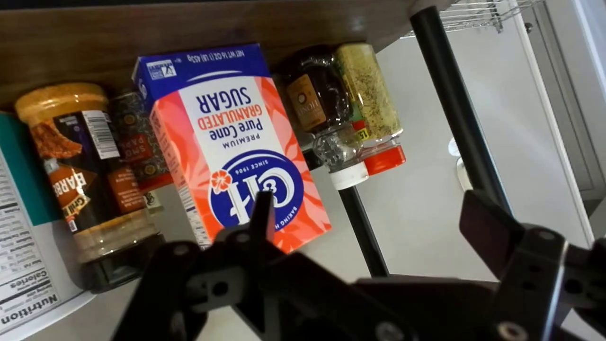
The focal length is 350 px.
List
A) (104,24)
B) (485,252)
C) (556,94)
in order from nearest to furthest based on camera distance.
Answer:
1. (485,252)
2. (104,24)
3. (556,94)

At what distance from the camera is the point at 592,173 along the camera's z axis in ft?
6.659

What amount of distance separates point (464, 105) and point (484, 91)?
0.939 meters

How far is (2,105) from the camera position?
226 millimetres

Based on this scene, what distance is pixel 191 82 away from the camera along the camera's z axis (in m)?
0.245

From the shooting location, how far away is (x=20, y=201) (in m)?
0.222

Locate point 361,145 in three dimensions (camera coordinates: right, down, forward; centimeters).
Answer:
(6.0, -2.7, 36.7)

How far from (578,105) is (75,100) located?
247.7cm

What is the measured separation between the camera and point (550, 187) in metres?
1.341

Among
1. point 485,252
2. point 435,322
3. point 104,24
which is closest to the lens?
point 435,322

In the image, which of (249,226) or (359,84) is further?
(359,84)

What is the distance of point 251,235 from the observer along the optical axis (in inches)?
4.60

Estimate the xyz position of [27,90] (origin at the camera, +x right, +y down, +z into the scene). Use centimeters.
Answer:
(-17.4, -5.1, 21.8)

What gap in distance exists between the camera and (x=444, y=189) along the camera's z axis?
0.947 meters

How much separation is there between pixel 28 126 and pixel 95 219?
0.077 m

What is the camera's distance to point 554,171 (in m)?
1.380

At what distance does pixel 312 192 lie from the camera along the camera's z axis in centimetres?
27.5

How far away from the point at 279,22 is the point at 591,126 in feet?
7.784

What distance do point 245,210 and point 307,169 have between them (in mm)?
62

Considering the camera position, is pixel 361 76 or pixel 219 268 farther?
pixel 361 76

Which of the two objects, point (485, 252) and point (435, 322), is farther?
point (485, 252)

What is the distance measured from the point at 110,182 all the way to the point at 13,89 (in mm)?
77

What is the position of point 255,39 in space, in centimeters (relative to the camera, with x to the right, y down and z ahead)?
(-3.9, -10.4, 27.4)
